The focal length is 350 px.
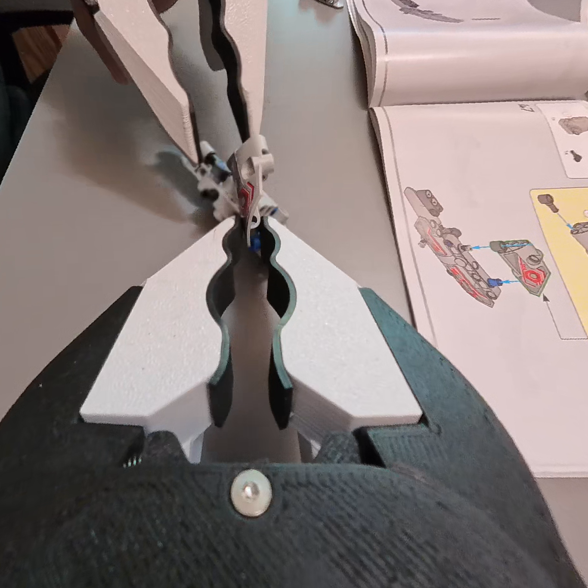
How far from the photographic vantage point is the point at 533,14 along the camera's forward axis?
0.789 feet

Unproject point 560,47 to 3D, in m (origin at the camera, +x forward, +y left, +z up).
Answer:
(0.204, -0.152, 0.144)

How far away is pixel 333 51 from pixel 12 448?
27.3 cm

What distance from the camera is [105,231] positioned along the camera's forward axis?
0.568 feet

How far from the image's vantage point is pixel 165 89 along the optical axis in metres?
0.124

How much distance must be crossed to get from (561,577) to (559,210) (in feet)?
0.630

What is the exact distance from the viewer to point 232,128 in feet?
0.663

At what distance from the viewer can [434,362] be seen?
3.18 inches

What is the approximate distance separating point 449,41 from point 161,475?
0.846ft

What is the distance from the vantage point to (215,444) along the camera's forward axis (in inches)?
5.82

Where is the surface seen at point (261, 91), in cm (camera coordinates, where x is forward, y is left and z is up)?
(14.0, 1.5, 8.9)

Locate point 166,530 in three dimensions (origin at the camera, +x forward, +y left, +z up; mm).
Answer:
(49, 17, -31)

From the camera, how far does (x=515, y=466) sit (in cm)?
6.6

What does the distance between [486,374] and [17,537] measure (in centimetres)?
16.8

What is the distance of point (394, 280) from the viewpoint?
0.586ft

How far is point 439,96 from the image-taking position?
0.690 feet
